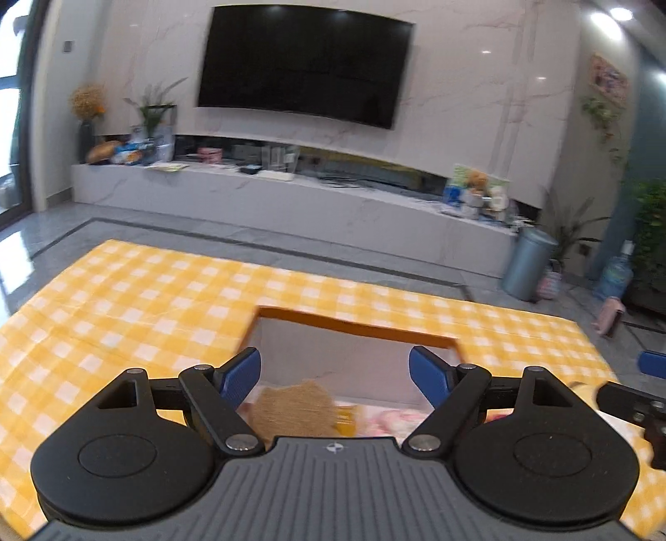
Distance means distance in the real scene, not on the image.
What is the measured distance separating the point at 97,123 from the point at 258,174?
1549 millimetres

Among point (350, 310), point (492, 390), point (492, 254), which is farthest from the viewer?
point (492, 254)

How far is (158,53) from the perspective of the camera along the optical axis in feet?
4.729

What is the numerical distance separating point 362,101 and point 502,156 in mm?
956

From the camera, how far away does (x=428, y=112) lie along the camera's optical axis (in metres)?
1.611

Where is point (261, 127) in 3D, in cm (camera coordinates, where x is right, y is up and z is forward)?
(-45.4, 92.2, 172.3)

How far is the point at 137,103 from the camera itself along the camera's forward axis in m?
1.622

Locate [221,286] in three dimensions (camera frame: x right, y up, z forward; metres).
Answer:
(-0.196, -0.016, 0.515)

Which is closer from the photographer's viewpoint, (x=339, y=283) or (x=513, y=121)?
(x=339, y=283)

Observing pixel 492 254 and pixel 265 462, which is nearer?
pixel 265 462

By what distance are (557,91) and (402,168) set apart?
1287 mm

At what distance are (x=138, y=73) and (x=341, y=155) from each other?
1.608m

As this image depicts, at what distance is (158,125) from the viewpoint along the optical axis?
5.425 ft

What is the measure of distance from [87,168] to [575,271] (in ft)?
12.766

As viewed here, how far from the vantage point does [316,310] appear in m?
0.509

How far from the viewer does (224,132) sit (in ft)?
5.720

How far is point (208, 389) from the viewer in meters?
0.084

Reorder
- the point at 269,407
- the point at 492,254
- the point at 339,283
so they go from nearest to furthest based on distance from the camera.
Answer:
the point at 269,407
the point at 339,283
the point at 492,254

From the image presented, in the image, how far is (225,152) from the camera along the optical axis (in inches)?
71.22

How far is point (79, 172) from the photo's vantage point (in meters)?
1.625

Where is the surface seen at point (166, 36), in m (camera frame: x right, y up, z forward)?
(-1.140, 1.626, 1.385)

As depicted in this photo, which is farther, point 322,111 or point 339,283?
point 322,111

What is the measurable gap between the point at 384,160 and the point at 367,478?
6.284 feet
